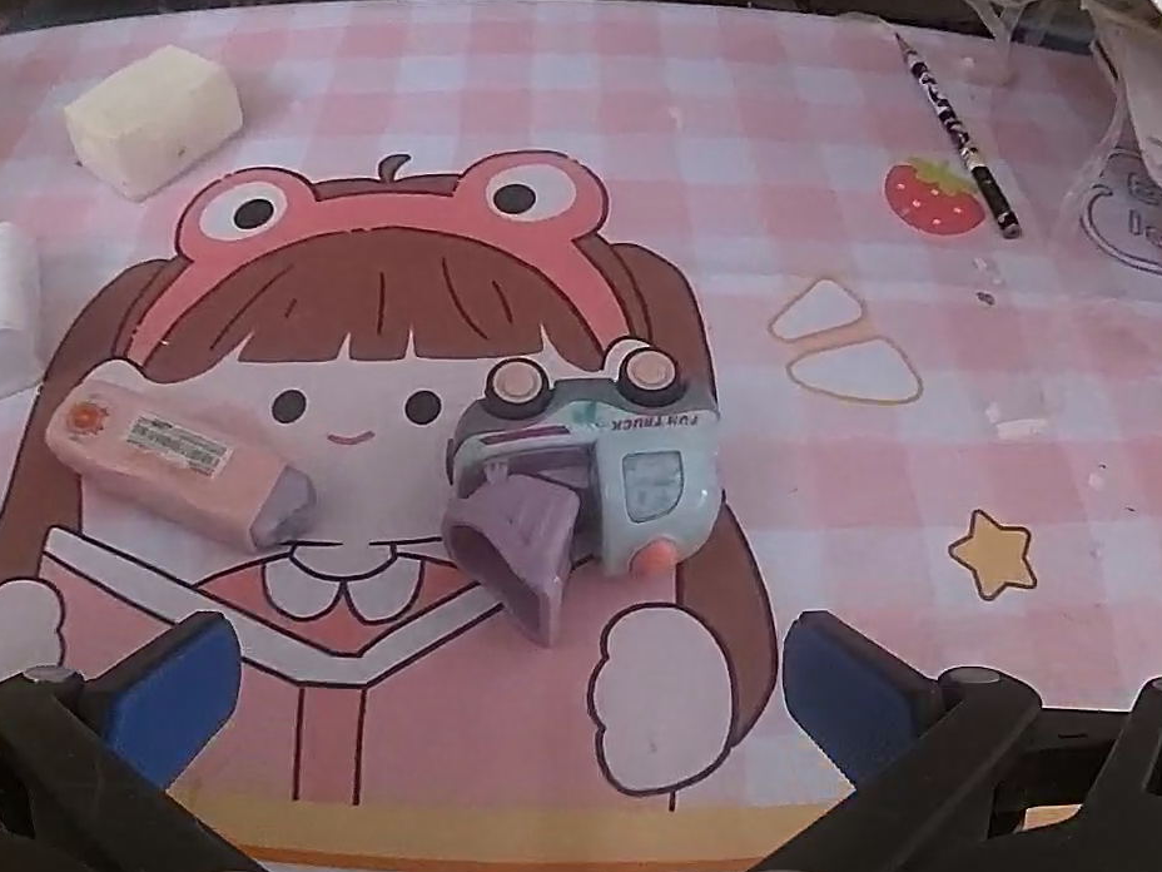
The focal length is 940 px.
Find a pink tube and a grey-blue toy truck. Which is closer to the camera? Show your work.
Pink tube: at (180, 470), depth ≈ 22.0 cm
Grey-blue toy truck: at (595, 484), depth ≈ 19.2 cm
Comparison: 19.2 < 22.0
Closer to the camera: grey-blue toy truck
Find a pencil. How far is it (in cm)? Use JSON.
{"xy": [957, 130], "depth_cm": 31.5}
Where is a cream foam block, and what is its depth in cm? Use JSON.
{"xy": [150, 130], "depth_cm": 29.5}
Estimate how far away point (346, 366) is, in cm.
26.0
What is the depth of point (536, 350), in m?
0.261
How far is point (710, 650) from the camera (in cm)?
20.7
